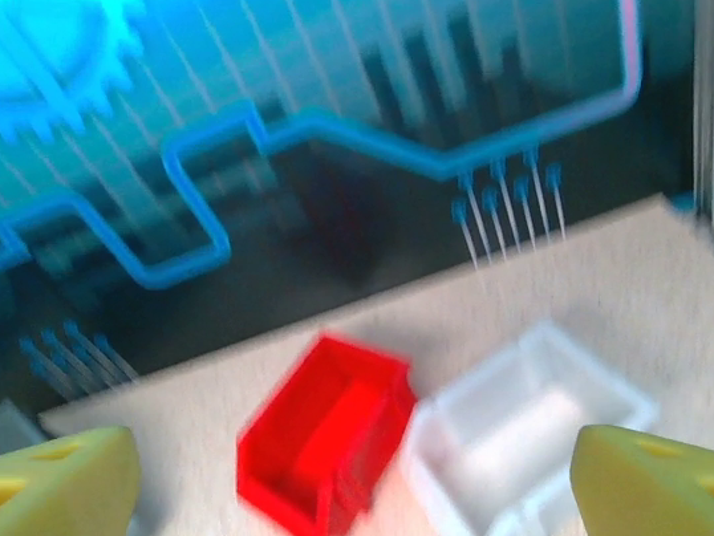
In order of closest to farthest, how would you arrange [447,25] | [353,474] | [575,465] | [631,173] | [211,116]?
[575,465] < [353,474] < [447,25] < [211,116] < [631,173]

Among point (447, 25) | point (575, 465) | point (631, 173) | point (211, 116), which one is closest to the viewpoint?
point (575, 465)

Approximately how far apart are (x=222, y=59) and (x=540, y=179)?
1.197ft

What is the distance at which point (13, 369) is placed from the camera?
71.1 cm

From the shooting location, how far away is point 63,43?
460 mm

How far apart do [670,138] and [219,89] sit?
485mm

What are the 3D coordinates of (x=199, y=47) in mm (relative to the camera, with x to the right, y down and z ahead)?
(-146, -205, 472)

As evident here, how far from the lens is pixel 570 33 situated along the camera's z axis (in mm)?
492

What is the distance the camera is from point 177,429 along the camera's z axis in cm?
64.3

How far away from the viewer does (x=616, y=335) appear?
513 mm

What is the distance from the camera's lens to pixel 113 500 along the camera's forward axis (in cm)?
8.4

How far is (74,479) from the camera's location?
0.07 meters

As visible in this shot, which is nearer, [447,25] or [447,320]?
[447,25]

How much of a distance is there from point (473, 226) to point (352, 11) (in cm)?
28.0

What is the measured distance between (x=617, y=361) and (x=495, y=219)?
0.21m

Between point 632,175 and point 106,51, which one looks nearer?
point 106,51

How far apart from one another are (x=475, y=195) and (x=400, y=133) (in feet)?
0.39

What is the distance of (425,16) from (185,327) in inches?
18.70

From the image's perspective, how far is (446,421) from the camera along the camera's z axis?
46.2 centimetres

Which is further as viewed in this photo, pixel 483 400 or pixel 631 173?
pixel 631 173

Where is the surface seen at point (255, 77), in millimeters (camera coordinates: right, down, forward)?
(-98, -183, 493)

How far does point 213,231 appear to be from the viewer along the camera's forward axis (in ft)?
1.96

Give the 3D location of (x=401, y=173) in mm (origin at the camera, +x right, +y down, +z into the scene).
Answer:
(49, -104, 571)
